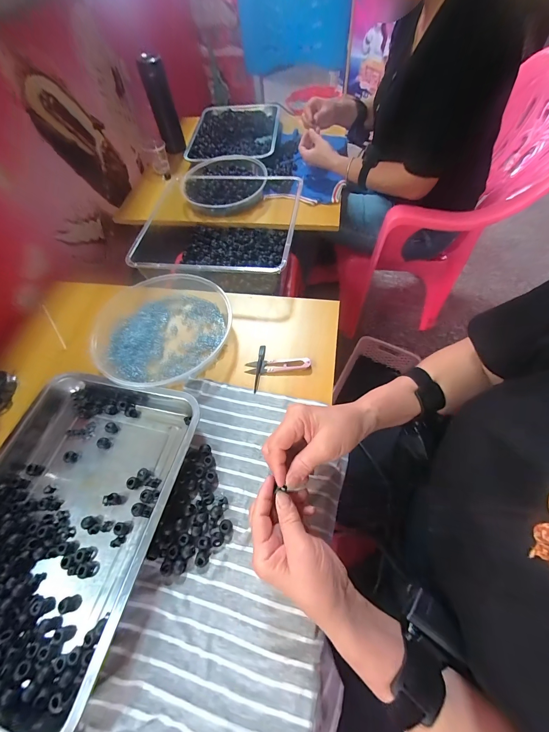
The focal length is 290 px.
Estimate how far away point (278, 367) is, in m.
0.460
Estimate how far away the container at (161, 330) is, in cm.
49.9
